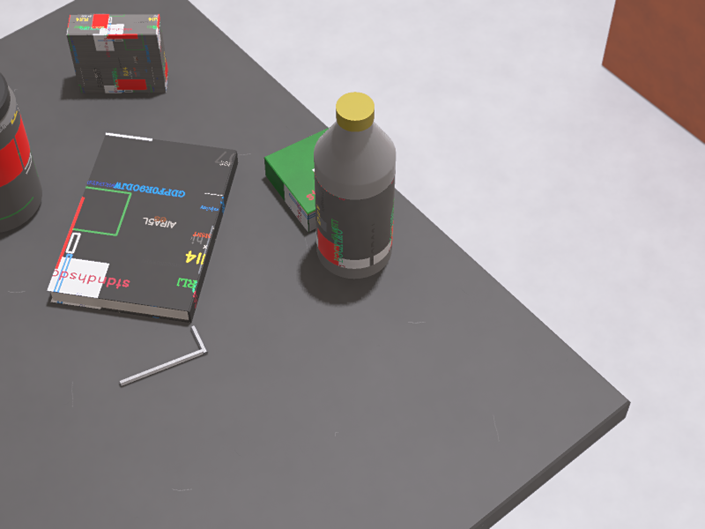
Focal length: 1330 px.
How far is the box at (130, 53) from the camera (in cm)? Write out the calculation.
Actual span: about 8.7 cm
Endpoints: (71, 54), (165, 53)
Span in the image = sqrt((165 - 71)^2 + (54 - 53)^2) = 94 px
Distance = focal length * actual span / span in the image = 1330 * 8.7 / 94 = 123.1 cm
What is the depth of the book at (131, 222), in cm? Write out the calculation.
Actual span: about 12.8 cm
Endpoints: (78, 207), (213, 246)
Span in the image = sqrt((213 - 78)^2 + (246 - 207)^2) = 141 px
Distance = focal length * actual span / span in the image = 1330 * 12.8 / 141 = 120.7 cm
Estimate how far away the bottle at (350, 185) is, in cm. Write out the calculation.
Actual span: about 6.4 cm
Endpoints: (315, 185), (394, 185)
Span in the image = 394 - 315 = 79 px
Distance = focal length * actual span / span in the image = 1330 * 6.4 / 79 = 107.7 cm
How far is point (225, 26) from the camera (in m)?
2.325
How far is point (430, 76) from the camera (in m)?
2.256
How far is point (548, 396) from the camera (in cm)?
108.1
